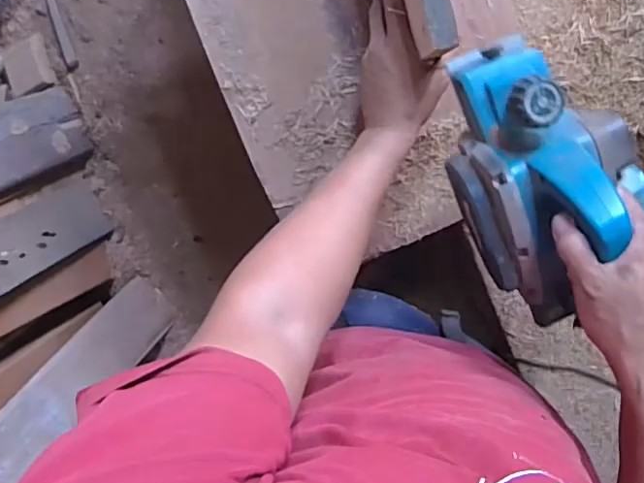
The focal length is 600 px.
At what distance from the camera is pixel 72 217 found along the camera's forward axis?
128.5 cm

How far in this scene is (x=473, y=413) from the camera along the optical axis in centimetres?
37.0

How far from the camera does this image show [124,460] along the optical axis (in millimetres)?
248

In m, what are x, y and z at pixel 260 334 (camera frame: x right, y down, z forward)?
(-0.042, 0.064, 0.405)

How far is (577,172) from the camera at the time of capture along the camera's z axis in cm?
41.0

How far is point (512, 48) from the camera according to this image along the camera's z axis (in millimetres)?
481

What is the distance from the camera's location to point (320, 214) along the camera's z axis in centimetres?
48.2

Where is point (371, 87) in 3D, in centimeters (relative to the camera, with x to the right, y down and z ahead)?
(5.0, -15.9, 60.4)

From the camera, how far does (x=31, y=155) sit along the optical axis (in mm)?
1192

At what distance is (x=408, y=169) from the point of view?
0.704 m

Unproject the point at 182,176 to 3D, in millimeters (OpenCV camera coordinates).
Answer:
(-341, -151, 1426)

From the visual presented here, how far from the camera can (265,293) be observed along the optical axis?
1.433 feet
